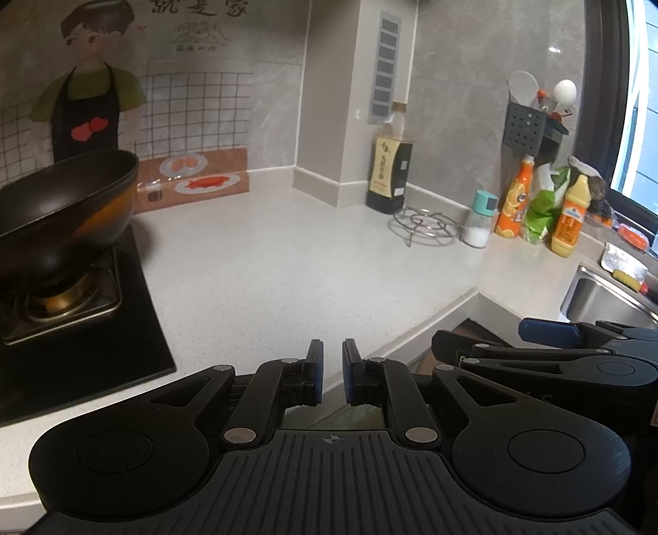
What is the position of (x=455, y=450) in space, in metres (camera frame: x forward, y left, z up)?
(0.051, -0.026, -0.037)

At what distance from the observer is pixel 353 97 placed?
59.0 centimetres

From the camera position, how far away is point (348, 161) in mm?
671

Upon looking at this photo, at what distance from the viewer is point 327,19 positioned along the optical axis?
1.801ft

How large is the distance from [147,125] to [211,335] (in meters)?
0.493

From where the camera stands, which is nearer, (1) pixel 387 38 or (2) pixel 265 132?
(1) pixel 387 38

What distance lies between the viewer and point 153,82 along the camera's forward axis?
47.0cm

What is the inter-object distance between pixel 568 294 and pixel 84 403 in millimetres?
795

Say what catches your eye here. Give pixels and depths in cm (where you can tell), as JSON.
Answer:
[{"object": "sink", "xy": [600, 296]}, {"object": "pale countertop", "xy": [287, 268], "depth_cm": 46.1}, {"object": "shiny wrapper", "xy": [620, 255]}]

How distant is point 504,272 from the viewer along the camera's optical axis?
1.718 feet

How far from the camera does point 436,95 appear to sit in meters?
0.615

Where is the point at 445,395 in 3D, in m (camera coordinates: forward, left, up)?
(0.076, -0.032, -0.034)

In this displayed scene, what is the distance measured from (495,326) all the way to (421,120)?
0.520 metres

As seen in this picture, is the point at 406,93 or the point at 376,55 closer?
the point at 376,55

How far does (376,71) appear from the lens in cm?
58.3

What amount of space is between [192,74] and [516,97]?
0.690m

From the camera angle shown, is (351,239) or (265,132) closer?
(351,239)

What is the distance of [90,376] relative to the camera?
233mm
